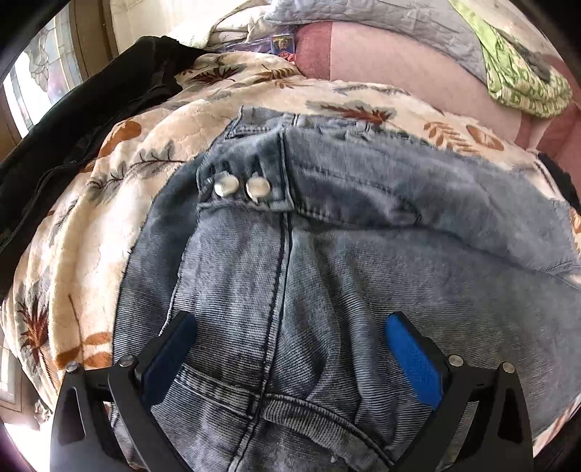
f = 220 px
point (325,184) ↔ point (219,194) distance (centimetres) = 7.0
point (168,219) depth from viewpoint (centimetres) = 13.8
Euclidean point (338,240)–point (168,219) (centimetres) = 11.6
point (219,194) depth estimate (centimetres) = 13.9
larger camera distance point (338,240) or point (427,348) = point (338,240)
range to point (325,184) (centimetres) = 13.9
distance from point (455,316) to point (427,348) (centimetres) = 6.3
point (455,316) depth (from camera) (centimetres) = 10.8
